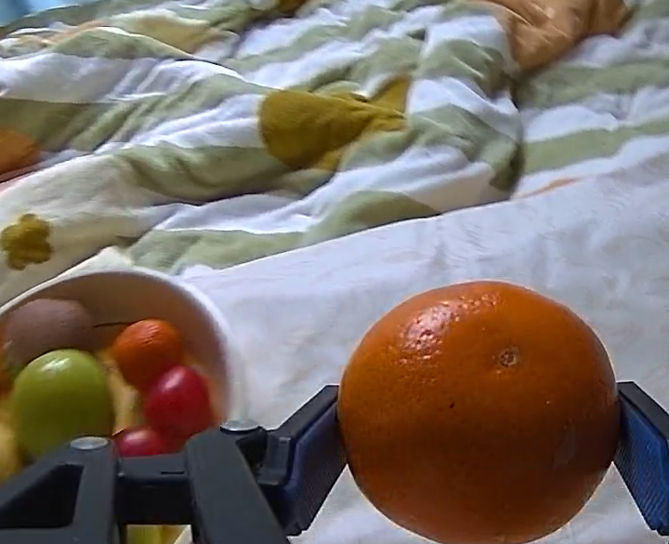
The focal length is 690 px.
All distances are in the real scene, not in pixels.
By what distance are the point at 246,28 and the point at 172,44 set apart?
0.12m

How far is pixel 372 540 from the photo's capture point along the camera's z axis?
0.27 m

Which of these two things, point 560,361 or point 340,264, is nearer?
point 560,361

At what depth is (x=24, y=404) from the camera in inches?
11.00

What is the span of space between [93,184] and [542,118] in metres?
0.51

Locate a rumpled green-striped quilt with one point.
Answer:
(314,76)

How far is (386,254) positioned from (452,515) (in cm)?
26.3

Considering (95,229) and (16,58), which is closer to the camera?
(95,229)

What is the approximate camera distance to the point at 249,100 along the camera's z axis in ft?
2.48

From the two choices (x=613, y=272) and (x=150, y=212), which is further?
(x=150, y=212)

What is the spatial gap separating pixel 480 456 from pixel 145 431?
213 millimetres

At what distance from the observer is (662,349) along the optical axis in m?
0.29

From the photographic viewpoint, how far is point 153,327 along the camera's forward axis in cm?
32.6

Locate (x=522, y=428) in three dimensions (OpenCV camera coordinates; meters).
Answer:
(0.031, 0.027, 0.112)

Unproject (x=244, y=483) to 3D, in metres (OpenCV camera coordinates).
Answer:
(-0.013, 0.029, 0.093)

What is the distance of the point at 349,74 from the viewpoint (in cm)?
86.2

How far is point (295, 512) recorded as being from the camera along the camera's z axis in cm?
10.8

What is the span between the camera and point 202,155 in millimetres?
745

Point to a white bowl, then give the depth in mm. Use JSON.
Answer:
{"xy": [203, 313], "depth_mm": 325}
